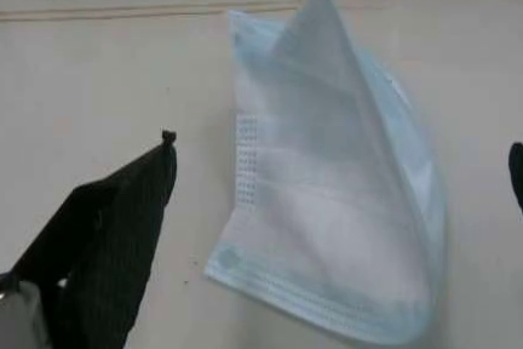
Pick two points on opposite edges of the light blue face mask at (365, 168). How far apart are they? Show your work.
Actual size ≈ 9.0 cm
Endpoints: (235, 156), (438, 175)
Size in the image = √((438 - 235)² + (175 - 156)²) = 204 px
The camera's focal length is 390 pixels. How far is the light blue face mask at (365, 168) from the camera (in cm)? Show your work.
Distance from the camera = focal length × actual size / size in the image = 390 × 9.0 / 204 = 17.2 cm
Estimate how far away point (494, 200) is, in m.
0.161
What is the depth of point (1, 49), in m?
0.255
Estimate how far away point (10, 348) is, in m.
0.062
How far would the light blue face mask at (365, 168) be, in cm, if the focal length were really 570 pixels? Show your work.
Distance from the camera = focal length × actual size / size in the image = 570 × 9.0 / 204 = 25.1 cm
